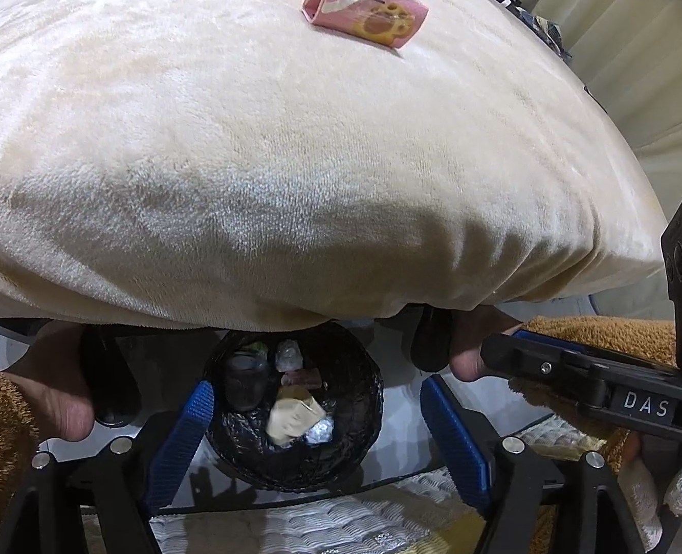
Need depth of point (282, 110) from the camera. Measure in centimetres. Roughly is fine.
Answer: 11 centimeters.
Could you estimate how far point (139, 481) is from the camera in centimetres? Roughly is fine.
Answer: 6 centimeters.
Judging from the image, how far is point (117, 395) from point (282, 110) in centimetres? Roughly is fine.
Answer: 40 centimeters.
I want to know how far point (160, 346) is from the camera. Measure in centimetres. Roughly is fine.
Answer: 46 centimeters.
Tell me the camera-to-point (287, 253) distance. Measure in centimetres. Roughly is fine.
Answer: 13 centimeters.
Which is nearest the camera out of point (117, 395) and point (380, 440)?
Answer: Point (117, 395).
